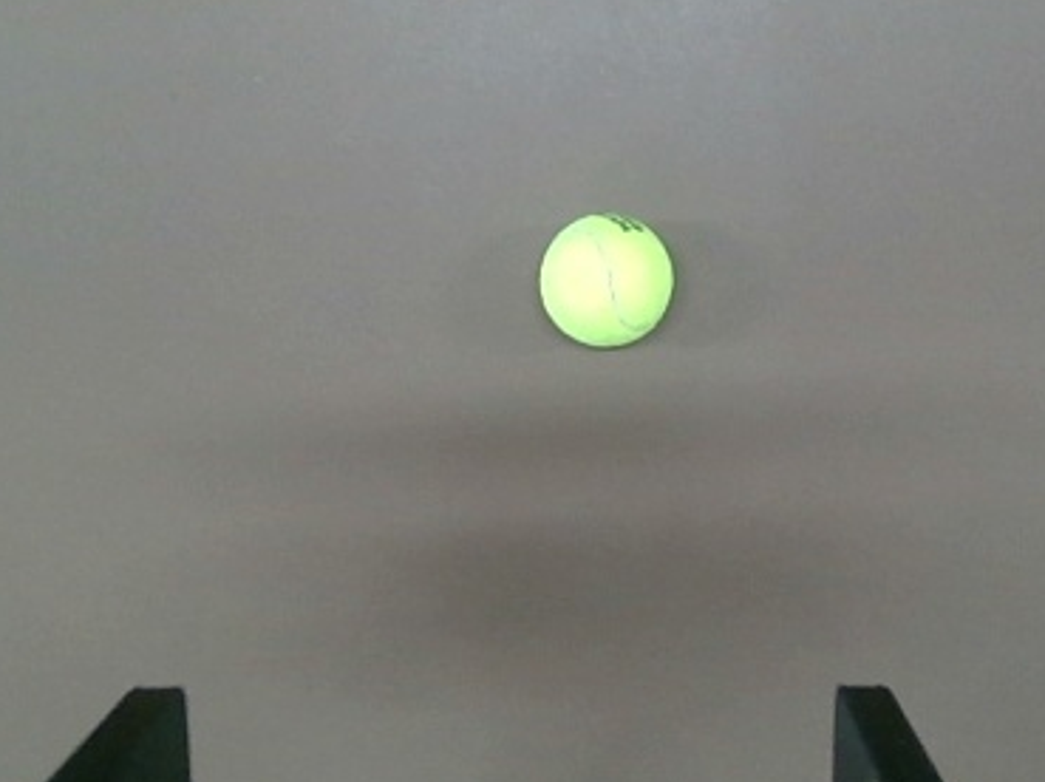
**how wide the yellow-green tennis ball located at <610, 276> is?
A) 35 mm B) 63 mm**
B) 63 mm

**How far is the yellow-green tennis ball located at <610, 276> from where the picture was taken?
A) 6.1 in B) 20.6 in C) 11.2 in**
B) 20.6 in

